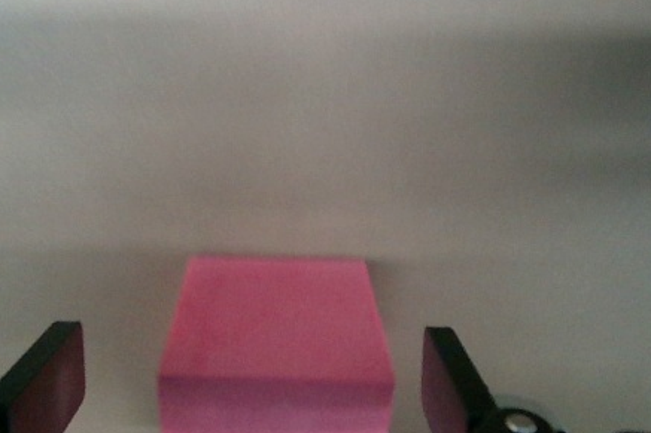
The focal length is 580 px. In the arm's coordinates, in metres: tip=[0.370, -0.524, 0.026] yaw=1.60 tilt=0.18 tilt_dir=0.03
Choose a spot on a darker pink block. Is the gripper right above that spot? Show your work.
Darker pink block: pixel (273, 372)
Spot straight below the gripper: (254, 356)
Gap right in the image: about 0.006 m
Gap up in the image: about 0.009 m (as if seen from straight overhead; perspective puts the point's pixel below the landing spot)
Image right, in the arm's axes = (cos(yaw), sin(yaw)) = (cos(1.60), sin(1.60)) = (-0.029, 1.000)
Image up, in the arm's axes = (-sin(yaw), cos(yaw)) = (-1.000, -0.029)
Move = gap right * image right + gap up * image up = 0.006 * (-0.029, 1.000) + 0.009 * (-1.000, -0.029) = (-0.009, 0.006) m
Target = tip + move = (0.370, -0.524) + (-0.009, 0.006) = (0.361, -0.518) m
Distance to move = sqrt((-0.009)^2 + 0.006^2) = 0.011 m
Lined up (within 0.02 m)? 0.011 < 0.02, so yes
